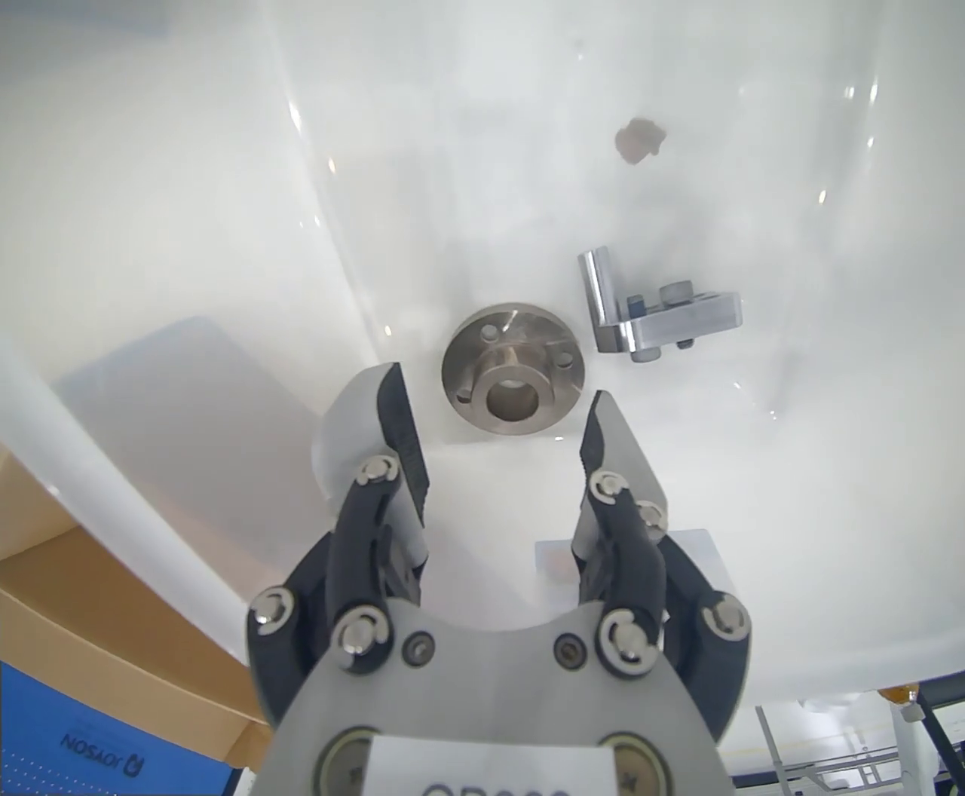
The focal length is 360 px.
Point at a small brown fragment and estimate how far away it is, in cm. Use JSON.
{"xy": [638, 139], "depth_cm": 9.9}
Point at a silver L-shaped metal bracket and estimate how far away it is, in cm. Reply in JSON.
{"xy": [657, 316], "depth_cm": 11.1}
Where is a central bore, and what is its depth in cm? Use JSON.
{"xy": [511, 387], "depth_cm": 13.5}
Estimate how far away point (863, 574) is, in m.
0.21
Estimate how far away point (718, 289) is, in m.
0.12
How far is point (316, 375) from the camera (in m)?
0.15
